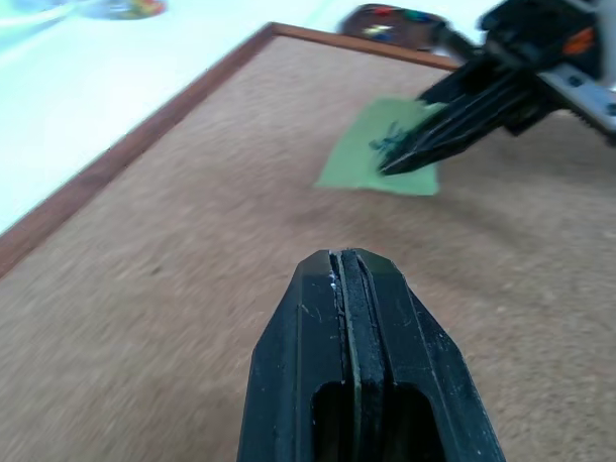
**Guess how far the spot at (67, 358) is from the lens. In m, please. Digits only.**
0.143

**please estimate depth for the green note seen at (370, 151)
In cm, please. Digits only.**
22.8

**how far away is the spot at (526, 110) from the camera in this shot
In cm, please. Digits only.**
19.0

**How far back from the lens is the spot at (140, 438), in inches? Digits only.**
5.0

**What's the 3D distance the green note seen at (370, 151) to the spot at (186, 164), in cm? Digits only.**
10.3

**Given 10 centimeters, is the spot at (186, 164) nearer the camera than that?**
Nope.

